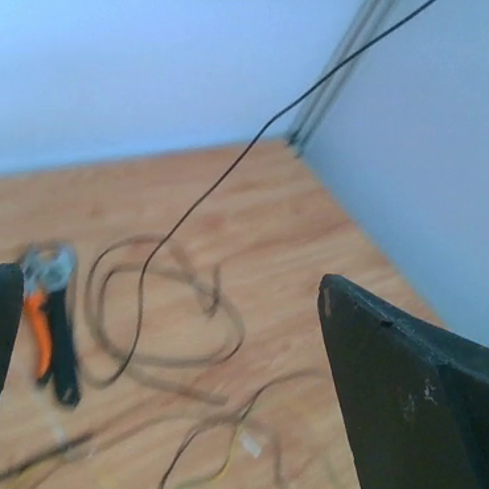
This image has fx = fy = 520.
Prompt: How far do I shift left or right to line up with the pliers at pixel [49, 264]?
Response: Just about 5.4 in left.

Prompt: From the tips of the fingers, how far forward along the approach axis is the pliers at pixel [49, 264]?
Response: 9.4 in more.

